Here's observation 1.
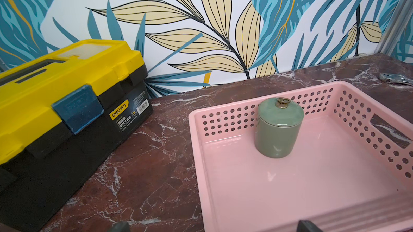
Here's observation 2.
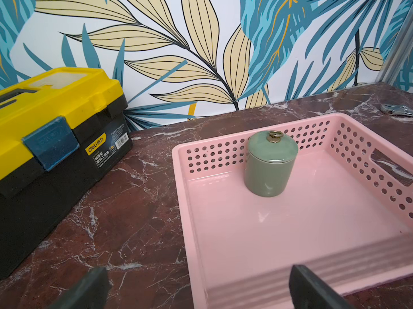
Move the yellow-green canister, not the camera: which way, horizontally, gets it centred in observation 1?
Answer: left
